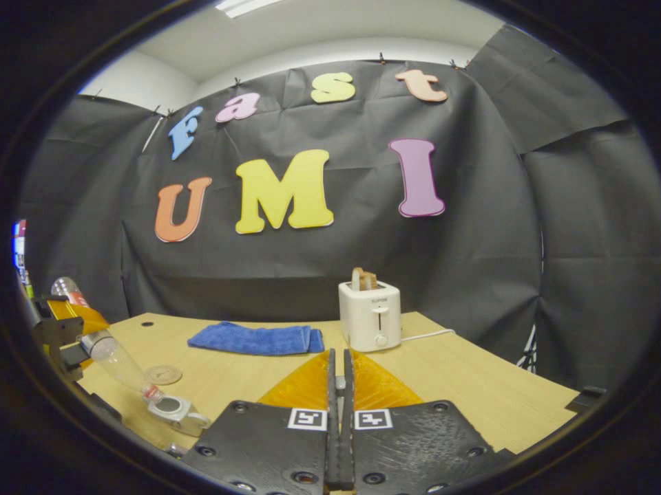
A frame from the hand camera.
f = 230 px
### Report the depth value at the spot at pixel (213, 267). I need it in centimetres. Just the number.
77.8

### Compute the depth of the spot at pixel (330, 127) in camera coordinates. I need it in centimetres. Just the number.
75.5

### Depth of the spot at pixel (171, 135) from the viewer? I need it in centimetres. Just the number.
87.9

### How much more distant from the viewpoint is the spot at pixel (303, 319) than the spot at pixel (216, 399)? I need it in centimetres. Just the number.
49.2

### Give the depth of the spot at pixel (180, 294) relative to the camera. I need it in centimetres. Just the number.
80.0

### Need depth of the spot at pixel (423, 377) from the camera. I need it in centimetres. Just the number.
32.4

